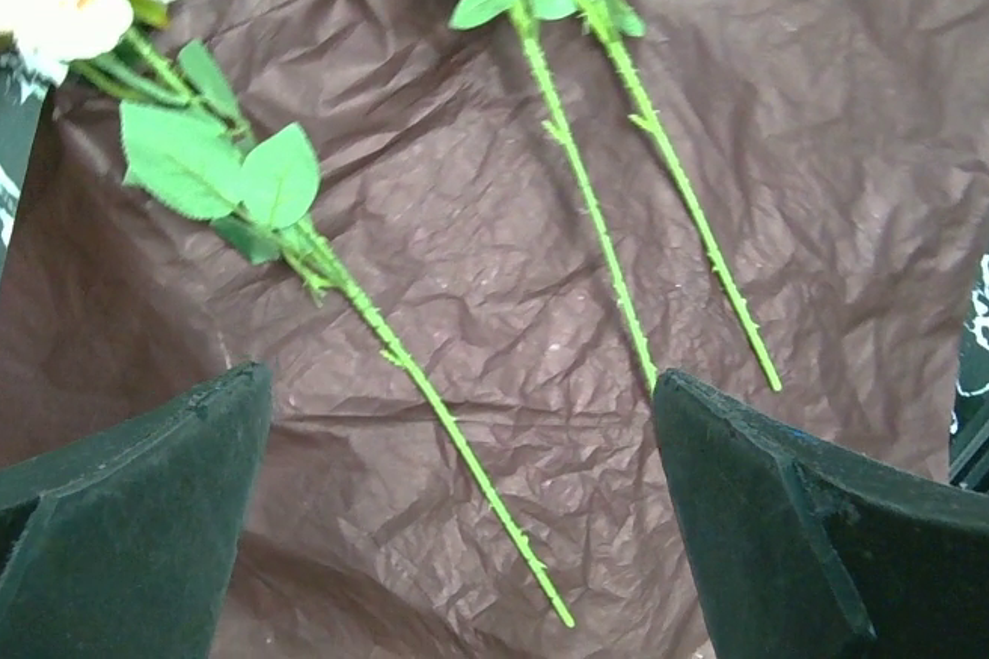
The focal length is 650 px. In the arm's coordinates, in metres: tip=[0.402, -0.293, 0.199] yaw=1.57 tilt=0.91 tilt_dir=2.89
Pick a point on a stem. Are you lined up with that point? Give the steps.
Stem: pixel (590, 3)
Going straight down, the gripper lands at: (355, 338)
Error right in the image ~ 0.112 m
Error up in the image ~ 0.165 m
Image right, in the arm's axes = (cos(yaw), sin(yaw)) = (cos(1.57), sin(1.57)) = (0.001, 1.000)
Image up, in the arm's axes = (-sin(yaw), cos(yaw)) = (-1.000, 0.001)
Move = error right * image right + error up * image up = 0.112 * (0.001, 1.000) + 0.165 * (-1.000, 0.001) = (-0.165, 0.112) m
Goal = tip + move = (0.402, -0.293) + (-0.165, 0.112) = (0.237, -0.181) m
Distance to move = sqrt((-0.165)**2 + 0.112**2) = 0.199 m
Lined up (within 0.02 m)? 0.199 >= 0.02, so no
